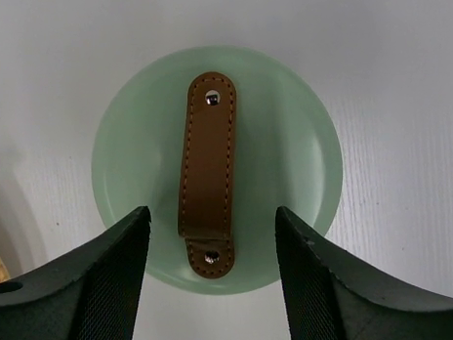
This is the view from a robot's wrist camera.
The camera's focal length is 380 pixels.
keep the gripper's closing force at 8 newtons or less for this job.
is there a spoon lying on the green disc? no, there isn't one
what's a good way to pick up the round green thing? grip the brown strap across its middle
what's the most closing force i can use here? you can use up to 8 newtons.
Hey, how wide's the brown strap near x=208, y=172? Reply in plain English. roughly 0.020 metres
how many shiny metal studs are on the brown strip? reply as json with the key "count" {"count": 2}
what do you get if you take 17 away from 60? 43
